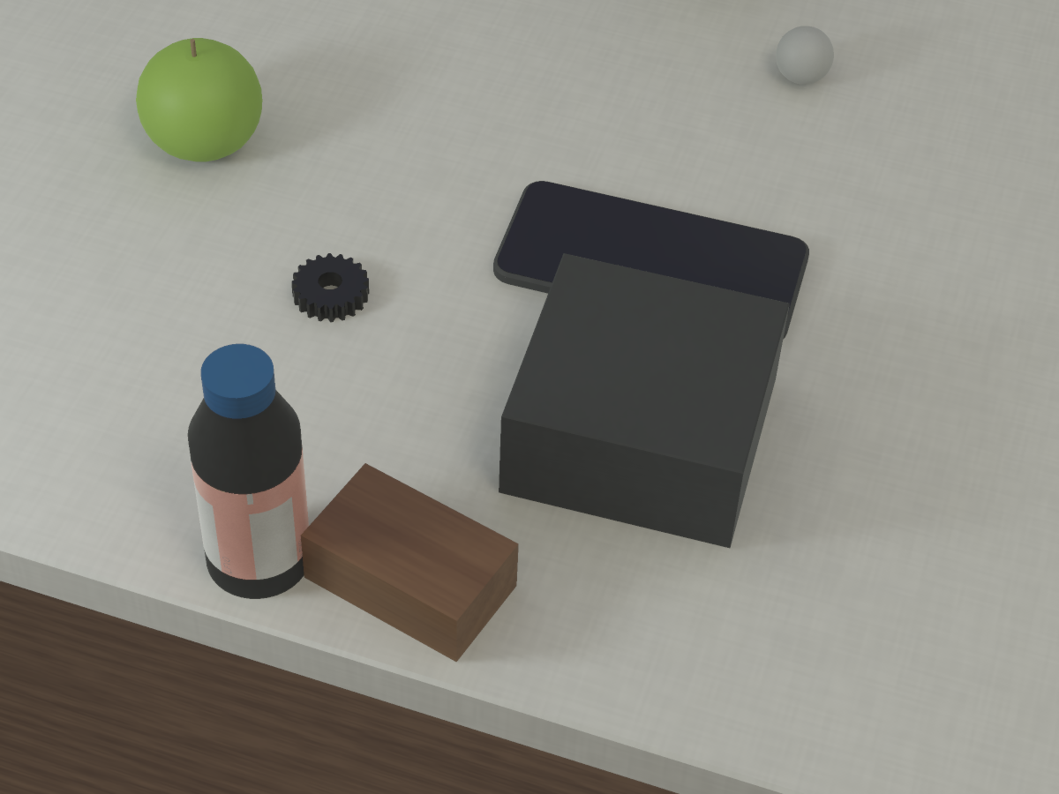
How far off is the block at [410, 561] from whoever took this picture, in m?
0.907 m

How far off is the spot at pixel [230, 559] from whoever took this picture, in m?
0.910 m

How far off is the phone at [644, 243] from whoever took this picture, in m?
1.075 m

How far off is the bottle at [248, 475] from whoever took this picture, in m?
0.863 m

